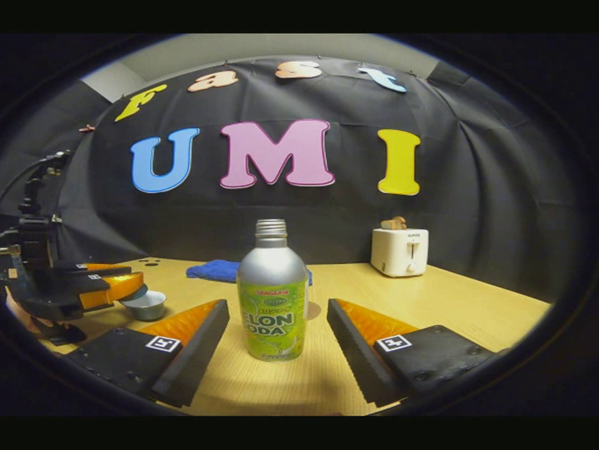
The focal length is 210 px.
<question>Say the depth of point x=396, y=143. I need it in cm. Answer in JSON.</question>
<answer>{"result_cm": 59.5}</answer>
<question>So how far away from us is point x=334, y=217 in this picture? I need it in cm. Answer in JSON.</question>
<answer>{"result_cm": 64.5}</answer>
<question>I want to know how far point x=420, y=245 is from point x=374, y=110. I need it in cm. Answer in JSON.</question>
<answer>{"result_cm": 55.3}</answer>
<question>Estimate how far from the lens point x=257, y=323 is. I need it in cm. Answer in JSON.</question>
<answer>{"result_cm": 16.1}</answer>
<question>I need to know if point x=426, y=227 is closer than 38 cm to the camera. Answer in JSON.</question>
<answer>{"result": false}</answer>
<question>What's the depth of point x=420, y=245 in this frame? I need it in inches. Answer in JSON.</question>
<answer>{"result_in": 18.6}</answer>
